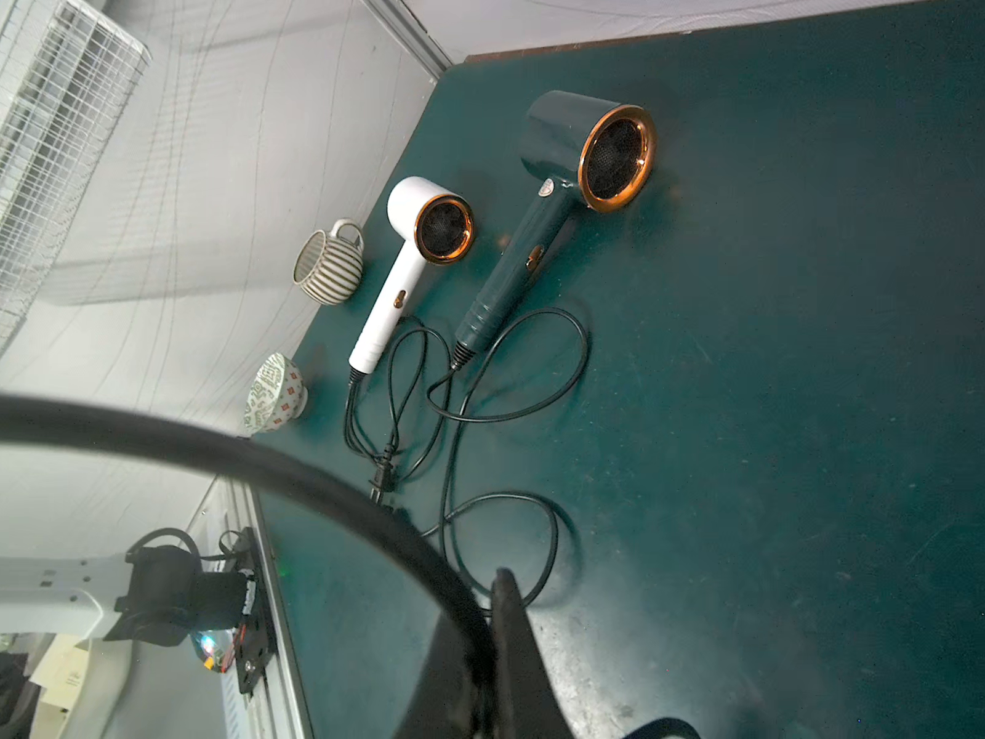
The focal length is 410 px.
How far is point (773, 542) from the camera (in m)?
0.228
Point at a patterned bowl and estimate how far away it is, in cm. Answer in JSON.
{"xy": [277, 398], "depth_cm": 60.1}
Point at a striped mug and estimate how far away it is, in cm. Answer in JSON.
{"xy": [327, 265], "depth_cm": 63.0}
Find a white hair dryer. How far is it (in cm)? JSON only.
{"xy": [422, 257], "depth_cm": 51.6}
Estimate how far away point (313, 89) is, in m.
0.657
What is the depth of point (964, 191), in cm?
22.6
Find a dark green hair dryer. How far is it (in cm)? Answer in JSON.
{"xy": [549, 210], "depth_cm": 38.0}
